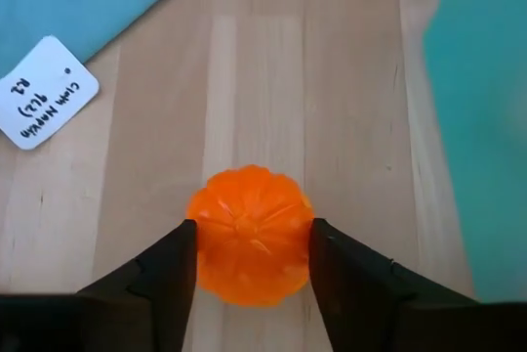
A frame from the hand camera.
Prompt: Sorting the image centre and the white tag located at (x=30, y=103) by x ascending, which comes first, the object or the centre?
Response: the object

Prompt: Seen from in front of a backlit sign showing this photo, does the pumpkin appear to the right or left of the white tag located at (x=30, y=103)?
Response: right

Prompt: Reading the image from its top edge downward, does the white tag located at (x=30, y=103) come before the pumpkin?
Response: yes

